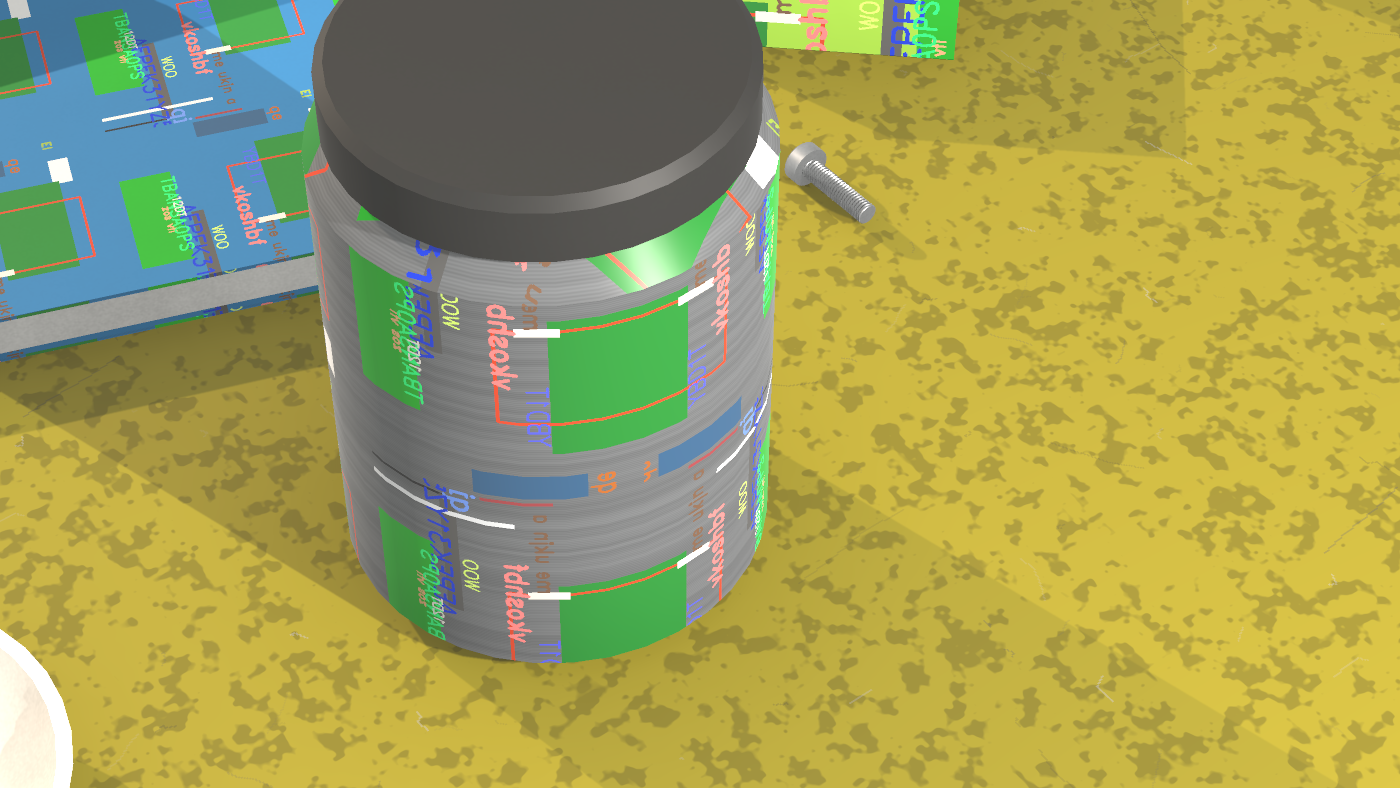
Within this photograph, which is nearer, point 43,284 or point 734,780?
point 734,780

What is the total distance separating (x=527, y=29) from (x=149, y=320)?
0.157 meters

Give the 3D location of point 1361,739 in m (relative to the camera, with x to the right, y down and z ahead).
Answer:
(0.125, 0.066, 0.545)

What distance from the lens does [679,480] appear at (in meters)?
0.522

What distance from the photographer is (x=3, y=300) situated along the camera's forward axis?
23.81 inches

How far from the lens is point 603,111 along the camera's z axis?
0.481 metres

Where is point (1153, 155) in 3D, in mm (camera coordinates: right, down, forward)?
(104, -54, 657)

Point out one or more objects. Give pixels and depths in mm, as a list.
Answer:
- bolt (816, 173): 642 mm

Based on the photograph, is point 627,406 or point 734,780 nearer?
point 627,406

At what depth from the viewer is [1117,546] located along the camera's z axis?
0.577 metres

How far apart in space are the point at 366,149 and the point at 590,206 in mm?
39

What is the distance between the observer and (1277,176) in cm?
65.2

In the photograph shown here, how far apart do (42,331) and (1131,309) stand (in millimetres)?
233

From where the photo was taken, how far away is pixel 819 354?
0.613 m

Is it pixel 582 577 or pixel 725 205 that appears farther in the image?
pixel 582 577

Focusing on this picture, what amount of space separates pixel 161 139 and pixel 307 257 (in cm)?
5.0

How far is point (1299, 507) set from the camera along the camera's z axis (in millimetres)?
585

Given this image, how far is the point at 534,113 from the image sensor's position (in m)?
0.481
